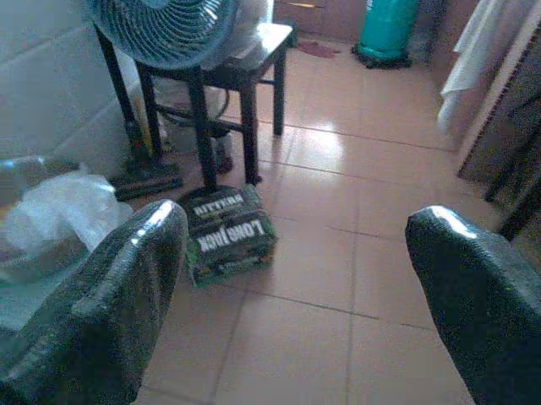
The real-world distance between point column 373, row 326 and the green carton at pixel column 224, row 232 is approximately 43 centimeters.
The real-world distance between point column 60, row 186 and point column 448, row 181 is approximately 117 centimeters.
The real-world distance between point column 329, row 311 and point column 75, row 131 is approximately 82 centimeters.
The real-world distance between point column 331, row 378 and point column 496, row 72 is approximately 107 centimeters.
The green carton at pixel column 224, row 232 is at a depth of 84 centimeters.
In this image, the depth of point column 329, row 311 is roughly 85 centimeters.
